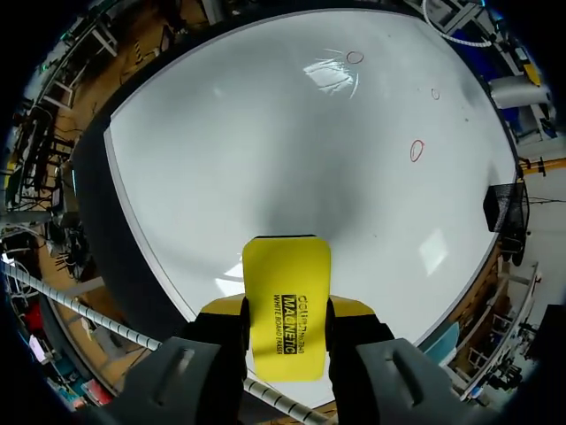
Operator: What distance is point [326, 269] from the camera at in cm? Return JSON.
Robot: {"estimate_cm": 9.3}
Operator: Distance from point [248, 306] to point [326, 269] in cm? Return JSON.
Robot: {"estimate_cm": 4.7}
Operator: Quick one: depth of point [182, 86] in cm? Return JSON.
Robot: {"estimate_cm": 17.2}
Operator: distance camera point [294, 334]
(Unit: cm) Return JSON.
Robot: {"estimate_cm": 8.9}
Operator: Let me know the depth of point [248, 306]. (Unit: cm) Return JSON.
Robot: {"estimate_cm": 9.2}
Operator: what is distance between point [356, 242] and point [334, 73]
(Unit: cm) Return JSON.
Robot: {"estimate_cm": 20.9}
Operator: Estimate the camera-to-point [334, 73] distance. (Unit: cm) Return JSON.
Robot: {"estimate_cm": 18.2}
